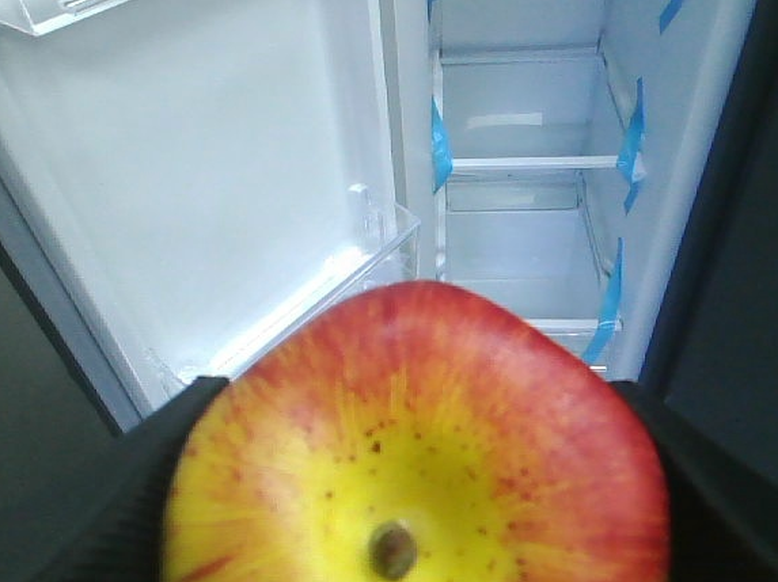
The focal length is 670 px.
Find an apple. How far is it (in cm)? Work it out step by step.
Position in the image: (418, 453)
Edge pixels: (186, 443), (652, 443)
Size in the image = 652 - 186 = 466 px
True size ≈ 6.2 cm
Distance = focal length × true size / size in the image = 670 × 6.2 / 466 = 8.9 cm
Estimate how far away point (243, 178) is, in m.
0.565
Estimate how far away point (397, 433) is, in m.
0.086
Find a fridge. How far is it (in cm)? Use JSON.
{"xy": [238, 141], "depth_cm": 54.4}
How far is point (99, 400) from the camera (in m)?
0.566
